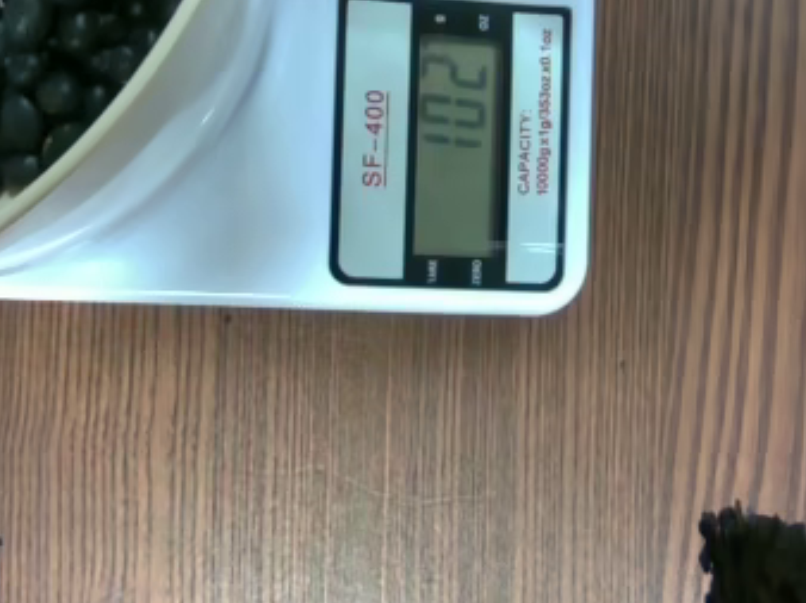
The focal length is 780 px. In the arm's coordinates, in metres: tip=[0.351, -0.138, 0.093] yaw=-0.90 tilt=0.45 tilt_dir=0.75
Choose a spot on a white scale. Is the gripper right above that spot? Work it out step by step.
White scale: at (363, 184)
Spot straight below the gripper: (380, 403)
Gap right in the picture: about -0.003 m
Gap up in the picture: about 0.054 m
Picture right, in the arm's axes = (cos(yaw), sin(yaw)) = (cos(-0.90), sin(-0.90)) = (0.622, -0.783)
Picture up, in the arm's axes = (-sin(yaw), cos(yaw)) = (0.783, 0.622)
Move = gap right * picture right + gap up * picture up = -0.003 * (0.622, -0.783) + 0.054 * (0.783, 0.622) = (0.040, 0.036) m
Goal = tip + move = (0.351, -0.138) + (0.040, 0.036) = (0.391, -0.102) m
Distance to move = sqrt(0.040^2 + 0.036^2) = 0.054 m
Lined up (within 0.02 m)? 0.054 >= 0.02, so no
